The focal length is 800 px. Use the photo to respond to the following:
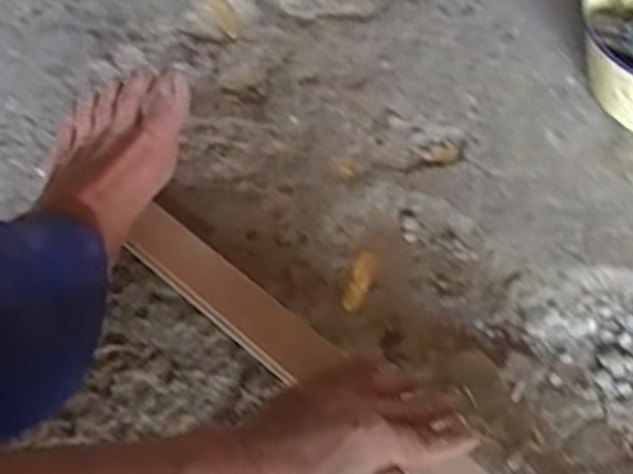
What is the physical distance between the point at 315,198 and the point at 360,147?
0.217 ft

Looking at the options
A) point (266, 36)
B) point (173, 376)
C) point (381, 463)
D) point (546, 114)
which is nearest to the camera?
point (381, 463)

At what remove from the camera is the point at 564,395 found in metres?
0.571

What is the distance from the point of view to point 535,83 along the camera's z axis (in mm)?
727

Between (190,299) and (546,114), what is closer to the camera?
(190,299)

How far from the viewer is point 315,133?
711 millimetres

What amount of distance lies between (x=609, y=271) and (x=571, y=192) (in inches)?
3.00

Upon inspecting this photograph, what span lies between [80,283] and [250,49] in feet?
1.159

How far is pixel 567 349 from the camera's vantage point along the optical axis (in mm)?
588

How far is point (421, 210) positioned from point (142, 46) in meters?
0.324

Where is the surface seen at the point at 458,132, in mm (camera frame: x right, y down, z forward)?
(126, -92, 703)

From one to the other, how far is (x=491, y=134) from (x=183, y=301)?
303 mm

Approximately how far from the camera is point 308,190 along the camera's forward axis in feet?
2.220

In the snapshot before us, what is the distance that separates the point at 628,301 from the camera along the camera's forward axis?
612 millimetres

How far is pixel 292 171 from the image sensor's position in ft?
2.262

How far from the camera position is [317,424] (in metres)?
0.457

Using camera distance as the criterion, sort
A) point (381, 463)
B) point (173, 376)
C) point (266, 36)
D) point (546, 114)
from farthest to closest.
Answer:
point (266, 36) → point (546, 114) → point (173, 376) → point (381, 463)

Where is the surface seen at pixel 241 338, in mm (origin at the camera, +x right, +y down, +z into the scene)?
(-57, 77, 602)

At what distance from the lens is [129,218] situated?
1.928 feet

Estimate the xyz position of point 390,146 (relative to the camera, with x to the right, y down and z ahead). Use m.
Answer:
(0.065, -0.079, 0.698)

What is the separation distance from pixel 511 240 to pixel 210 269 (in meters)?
0.240

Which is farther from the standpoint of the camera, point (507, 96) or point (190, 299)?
point (507, 96)

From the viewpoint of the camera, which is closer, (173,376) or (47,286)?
(47,286)
